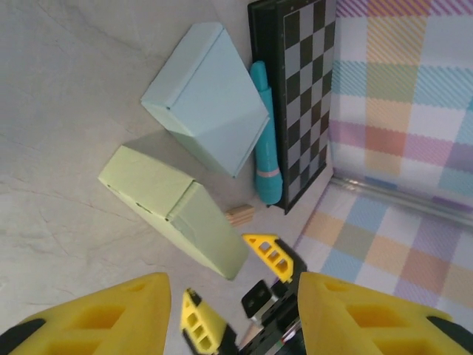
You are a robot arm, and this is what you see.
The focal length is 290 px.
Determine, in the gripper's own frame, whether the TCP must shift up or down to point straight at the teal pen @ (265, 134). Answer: Down.
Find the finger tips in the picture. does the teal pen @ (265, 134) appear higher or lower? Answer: Higher.
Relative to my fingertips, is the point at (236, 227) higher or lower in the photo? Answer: Higher.
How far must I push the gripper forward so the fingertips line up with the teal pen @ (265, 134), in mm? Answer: 348 millimetres.
